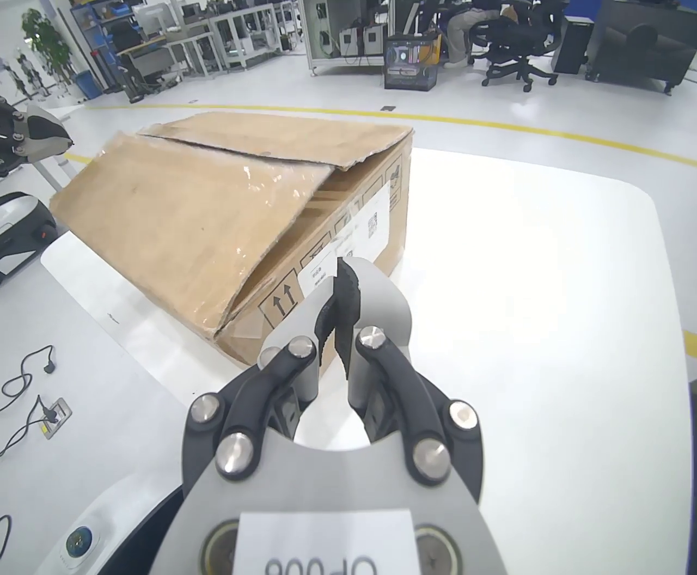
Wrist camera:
Operator: Tell me how far into the scene the spot at pixel (283,377) sits, measured from the camera. (in meters) Leave out the unit.
Robot: 0.08
Operator: I'd like to know the distance between the spot at pixel (233,88) and the spot at pixel (80,53). (in meters) Leave out the unit.
Robot: 3.31
Operator: Depth to the spot at pixel (80,53), please. (in meters) Leave out the unit.
Robot: 3.93
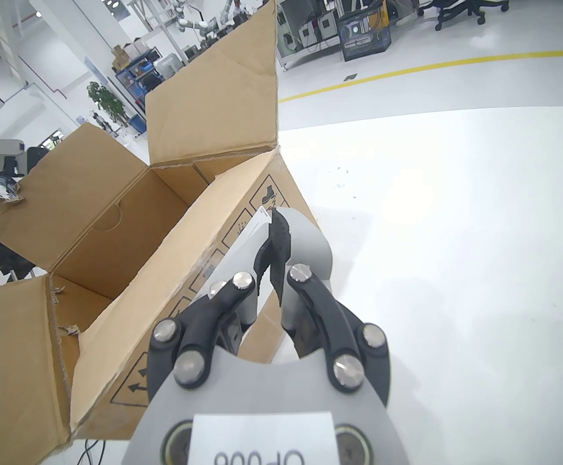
Operator: Tell me how far into the scene the spot at pixel (406,127) sits, measured from the camera. (in meters) Leave out the unit.
Robot: 0.36
Operator: I'd like to know the distance between the spot at pixel (422,359) and the spot at pixel (406,127). (in meters) Leave out the unit.
Robot: 0.36
Operator: Depth to the spot at pixel (422,359), please. (in meters) Leave out the unit.
Robot: 0.18
